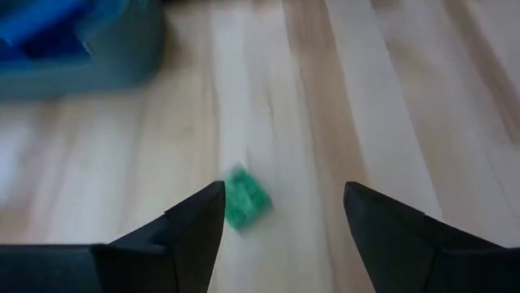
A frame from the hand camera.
In the wrist camera, up or down from the end effector centerline, how far is the green brick (cm)? Down: 3.1 centimetres.
Quick check: fingertips to the green brick, along the approach axis, how far (cm)? Roughly 5.1 centimetres.
How far is the green brick laterally from where the fingertips are (cm)? Left: 2.1 centimetres.
